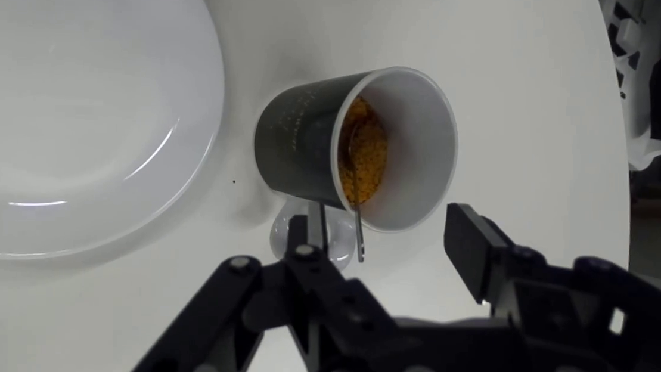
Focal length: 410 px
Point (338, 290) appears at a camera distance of 10.0 cm.
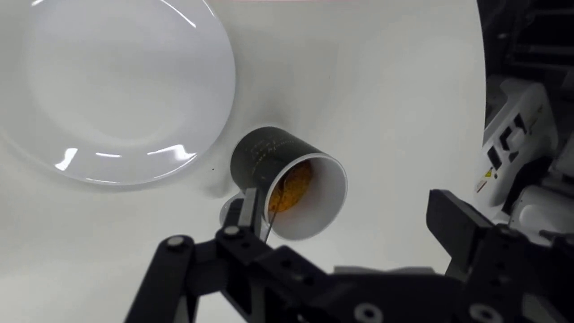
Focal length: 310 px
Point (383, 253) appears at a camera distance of 53.9 cm.
